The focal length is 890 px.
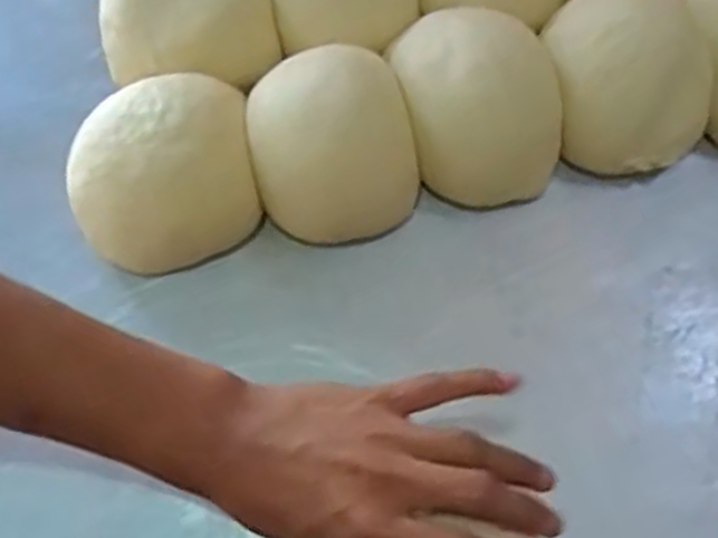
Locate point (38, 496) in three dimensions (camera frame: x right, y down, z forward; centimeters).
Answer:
(-17.1, 12.1, 47.3)

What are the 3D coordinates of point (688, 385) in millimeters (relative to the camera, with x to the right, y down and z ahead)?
(185, 66, 499)

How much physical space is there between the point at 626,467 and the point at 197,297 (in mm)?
259

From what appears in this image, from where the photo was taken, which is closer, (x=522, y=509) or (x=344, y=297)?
(x=522, y=509)

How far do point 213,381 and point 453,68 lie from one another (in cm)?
23.4

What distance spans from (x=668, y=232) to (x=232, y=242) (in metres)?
0.258

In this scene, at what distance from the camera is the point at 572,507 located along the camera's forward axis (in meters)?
0.480

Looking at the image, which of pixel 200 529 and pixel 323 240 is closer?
pixel 200 529

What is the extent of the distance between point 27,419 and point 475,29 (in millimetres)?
315

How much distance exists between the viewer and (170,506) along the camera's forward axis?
470 mm

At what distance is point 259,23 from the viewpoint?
1.751 ft

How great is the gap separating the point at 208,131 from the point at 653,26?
0.255 meters

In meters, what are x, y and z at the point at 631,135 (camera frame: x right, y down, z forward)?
(0.160, -0.078, 0.525)

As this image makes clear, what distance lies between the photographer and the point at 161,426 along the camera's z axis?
0.362 m

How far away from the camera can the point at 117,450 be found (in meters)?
0.364

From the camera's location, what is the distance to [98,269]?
52.0cm

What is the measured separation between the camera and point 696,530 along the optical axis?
471 mm

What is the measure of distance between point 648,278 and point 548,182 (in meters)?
0.082

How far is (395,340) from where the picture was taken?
20.18 inches

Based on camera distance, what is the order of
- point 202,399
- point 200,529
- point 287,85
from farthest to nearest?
point 287,85 → point 200,529 → point 202,399

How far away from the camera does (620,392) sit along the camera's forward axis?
499 mm

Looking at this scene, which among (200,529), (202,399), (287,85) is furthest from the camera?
(287,85)

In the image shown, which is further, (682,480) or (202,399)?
(682,480)
